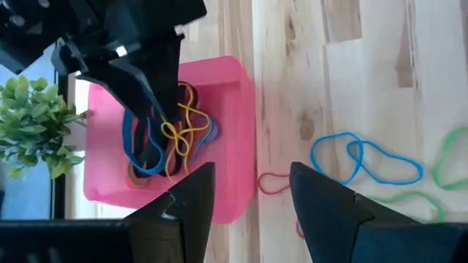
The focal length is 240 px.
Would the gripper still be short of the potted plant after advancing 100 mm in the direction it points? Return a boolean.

True

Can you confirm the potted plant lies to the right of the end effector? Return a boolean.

False

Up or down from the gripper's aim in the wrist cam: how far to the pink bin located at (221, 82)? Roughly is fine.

Up by 8 mm.

